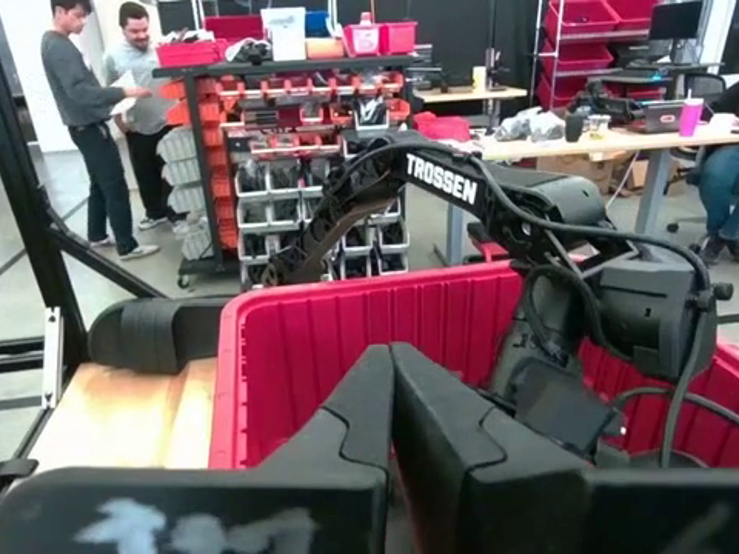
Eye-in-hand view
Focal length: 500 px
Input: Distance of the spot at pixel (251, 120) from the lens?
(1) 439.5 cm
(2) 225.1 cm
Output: (2)
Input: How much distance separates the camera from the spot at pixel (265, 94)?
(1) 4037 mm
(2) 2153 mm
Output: (2)
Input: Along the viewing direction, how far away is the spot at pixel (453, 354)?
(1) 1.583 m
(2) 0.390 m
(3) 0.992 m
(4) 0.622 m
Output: (4)
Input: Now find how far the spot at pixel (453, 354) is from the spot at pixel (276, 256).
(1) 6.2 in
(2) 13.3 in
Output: (2)
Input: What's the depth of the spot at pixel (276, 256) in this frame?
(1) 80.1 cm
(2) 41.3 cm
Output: (1)
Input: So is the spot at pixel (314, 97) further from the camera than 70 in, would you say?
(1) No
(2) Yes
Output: (2)
